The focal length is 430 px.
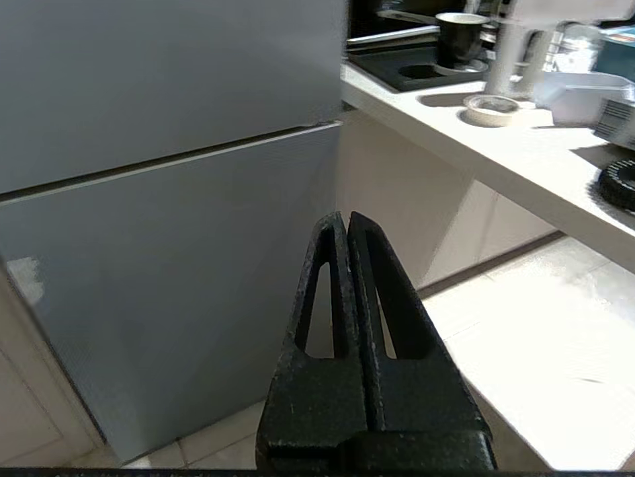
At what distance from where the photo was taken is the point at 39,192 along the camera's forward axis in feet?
1.956

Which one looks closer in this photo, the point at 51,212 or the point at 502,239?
the point at 51,212

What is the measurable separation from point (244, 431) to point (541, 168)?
0.915 m

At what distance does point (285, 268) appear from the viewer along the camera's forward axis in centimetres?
90.8

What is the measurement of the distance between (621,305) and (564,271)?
19.7cm

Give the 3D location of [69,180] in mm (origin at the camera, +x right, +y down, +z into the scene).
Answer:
(-350, -82, 611)

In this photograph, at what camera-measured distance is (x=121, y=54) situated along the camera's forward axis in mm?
551

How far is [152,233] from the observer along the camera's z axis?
2.329 ft

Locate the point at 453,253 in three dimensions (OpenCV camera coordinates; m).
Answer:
(0.418, 0.046, 1.347)

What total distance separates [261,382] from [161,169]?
2.090 ft

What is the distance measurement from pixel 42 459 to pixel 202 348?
0.462 metres

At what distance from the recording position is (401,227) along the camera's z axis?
1153 mm

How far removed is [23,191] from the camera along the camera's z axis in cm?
58.9

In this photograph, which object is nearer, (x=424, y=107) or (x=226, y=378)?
(x=424, y=107)

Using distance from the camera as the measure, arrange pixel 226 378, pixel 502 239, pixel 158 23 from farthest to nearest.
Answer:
pixel 502 239 → pixel 226 378 → pixel 158 23

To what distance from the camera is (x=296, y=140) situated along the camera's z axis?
752 millimetres

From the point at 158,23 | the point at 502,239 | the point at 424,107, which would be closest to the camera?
the point at 158,23

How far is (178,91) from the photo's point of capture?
0.609 metres

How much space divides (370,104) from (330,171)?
143 millimetres

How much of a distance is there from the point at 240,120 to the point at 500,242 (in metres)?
1.076

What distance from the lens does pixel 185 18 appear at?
1.851ft

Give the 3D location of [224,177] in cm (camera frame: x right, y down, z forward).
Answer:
(-15.3, -10.0, 71.9)
